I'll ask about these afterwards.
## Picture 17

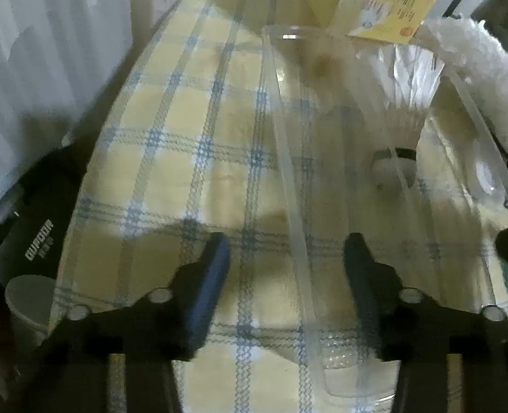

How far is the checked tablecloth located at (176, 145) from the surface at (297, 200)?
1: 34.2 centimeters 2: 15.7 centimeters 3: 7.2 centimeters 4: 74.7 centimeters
3
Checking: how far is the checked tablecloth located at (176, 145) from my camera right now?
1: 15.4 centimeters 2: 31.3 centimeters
1
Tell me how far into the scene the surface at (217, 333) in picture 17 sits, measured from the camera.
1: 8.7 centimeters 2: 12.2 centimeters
2
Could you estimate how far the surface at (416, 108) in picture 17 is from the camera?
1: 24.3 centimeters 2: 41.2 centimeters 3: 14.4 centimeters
3
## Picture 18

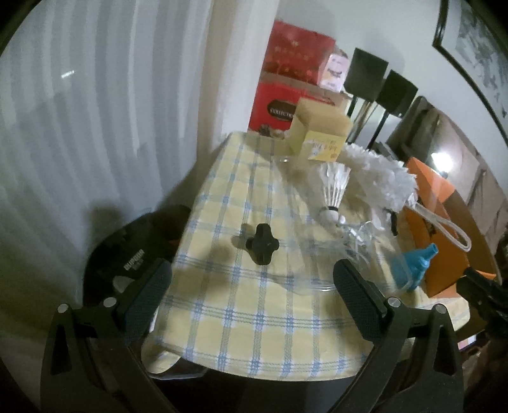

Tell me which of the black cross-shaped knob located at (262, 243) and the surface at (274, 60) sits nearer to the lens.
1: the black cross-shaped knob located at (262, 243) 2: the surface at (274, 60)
1
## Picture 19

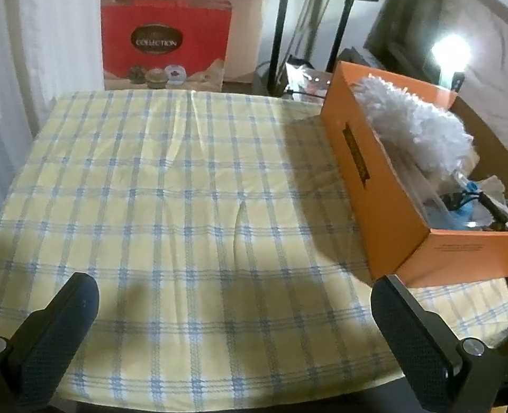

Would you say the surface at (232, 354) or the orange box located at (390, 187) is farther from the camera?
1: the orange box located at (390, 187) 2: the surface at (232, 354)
1
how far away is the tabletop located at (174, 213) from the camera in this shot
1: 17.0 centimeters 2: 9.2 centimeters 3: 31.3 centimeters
3
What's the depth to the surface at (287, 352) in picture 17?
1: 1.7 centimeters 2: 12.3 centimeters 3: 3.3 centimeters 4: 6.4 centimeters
2
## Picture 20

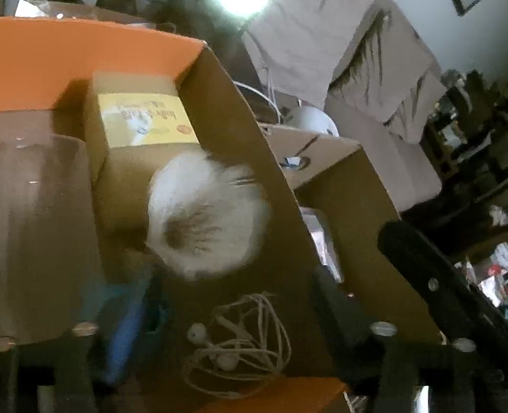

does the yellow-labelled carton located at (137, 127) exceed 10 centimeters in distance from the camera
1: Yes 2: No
1
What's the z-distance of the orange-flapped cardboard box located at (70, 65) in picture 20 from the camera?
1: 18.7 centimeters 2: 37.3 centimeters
1
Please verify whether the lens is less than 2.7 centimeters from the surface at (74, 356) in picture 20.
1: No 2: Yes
1
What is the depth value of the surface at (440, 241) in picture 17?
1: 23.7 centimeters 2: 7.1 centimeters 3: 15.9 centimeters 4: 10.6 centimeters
3
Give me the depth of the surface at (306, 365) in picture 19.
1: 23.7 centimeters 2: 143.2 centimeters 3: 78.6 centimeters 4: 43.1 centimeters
1
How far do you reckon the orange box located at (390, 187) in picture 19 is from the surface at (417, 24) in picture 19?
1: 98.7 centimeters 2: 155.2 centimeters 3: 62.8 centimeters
1
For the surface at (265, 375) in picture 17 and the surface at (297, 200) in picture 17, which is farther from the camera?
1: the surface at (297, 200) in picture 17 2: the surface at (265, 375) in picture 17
1
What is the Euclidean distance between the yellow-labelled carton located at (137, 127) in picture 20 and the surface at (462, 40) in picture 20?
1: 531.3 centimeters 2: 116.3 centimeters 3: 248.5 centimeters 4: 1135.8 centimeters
3
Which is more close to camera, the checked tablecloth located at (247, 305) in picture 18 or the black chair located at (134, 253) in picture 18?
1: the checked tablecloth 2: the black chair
1
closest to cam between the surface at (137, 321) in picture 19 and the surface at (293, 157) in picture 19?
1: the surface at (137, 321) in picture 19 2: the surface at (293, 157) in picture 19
1
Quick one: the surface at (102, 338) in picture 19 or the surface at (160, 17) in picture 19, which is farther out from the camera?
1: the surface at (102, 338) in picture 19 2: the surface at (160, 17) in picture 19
2
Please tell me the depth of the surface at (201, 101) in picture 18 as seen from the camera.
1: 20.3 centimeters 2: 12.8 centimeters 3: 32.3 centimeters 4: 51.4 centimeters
3
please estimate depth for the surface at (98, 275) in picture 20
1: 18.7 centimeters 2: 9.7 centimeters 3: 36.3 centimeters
1
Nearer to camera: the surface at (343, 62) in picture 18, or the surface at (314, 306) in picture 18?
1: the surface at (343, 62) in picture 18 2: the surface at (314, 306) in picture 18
2
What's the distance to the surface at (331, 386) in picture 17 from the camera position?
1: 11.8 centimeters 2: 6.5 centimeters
1
